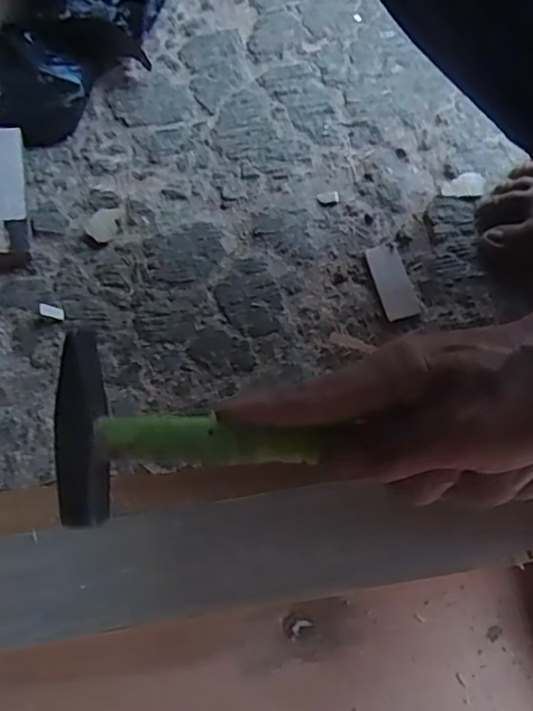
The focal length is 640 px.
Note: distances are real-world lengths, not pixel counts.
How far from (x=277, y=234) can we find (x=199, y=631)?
349 mm

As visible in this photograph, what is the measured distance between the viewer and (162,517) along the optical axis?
1.337 feet

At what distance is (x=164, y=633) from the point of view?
410mm

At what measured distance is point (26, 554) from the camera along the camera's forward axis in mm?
406

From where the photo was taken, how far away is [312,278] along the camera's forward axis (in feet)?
1.910

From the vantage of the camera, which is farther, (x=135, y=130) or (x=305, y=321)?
(x=135, y=130)

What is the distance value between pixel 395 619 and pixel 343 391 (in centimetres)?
21.5

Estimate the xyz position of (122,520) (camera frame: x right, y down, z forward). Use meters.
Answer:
(-0.091, 0.105, 0.406)

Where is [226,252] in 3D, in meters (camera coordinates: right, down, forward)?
(-0.035, -0.091, 0.592)

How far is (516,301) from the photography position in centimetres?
55.2

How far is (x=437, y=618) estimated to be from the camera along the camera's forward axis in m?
0.400

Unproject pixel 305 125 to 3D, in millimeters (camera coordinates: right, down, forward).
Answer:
(39, -218, 640)

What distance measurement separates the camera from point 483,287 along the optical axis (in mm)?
562

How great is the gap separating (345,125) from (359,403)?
44.4 centimetres

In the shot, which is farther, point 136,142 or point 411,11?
point 136,142

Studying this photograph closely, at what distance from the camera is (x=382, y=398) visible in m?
0.261

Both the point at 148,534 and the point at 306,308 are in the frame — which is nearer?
the point at 148,534

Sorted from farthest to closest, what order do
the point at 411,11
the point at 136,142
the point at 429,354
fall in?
the point at 136,142 > the point at 411,11 > the point at 429,354

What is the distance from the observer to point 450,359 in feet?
0.805

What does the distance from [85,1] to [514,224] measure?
44.2cm

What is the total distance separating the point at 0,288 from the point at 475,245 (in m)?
0.422

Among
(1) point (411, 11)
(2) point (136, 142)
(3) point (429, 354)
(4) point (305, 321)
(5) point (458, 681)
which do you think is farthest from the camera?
(2) point (136, 142)

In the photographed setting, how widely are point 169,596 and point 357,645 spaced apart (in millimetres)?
125
